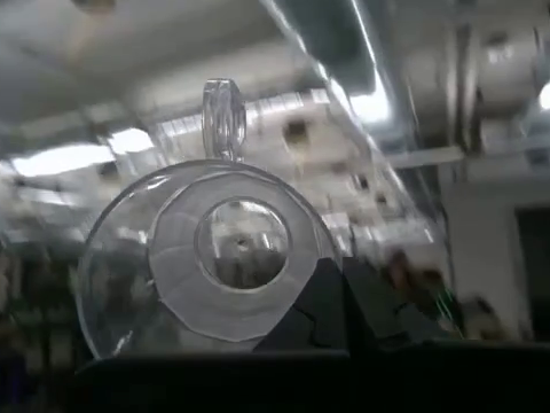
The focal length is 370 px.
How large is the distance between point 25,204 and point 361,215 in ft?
10.906

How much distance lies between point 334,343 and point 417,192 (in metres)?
3.912

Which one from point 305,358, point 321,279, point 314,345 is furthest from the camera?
point 321,279

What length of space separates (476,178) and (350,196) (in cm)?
125.4

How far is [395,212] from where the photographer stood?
365.1cm

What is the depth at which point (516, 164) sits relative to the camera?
3428 millimetres

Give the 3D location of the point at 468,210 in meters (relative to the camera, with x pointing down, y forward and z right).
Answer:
(0.040, 3.558, 1.906)

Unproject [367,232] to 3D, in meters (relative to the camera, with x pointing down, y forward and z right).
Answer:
(0.254, 3.617, 0.910)

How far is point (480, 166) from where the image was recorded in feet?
11.583

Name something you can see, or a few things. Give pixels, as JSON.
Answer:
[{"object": "clear glass cup", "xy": [203, 270]}]

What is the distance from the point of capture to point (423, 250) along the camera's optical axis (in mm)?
3564

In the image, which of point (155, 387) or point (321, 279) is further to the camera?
point (321, 279)

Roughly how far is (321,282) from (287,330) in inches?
0.96

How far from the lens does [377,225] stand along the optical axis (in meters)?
3.628

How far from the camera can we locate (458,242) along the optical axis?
11.556ft

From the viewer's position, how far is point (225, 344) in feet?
0.502

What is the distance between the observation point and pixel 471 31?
7.275ft

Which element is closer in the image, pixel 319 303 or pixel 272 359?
pixel 272 359
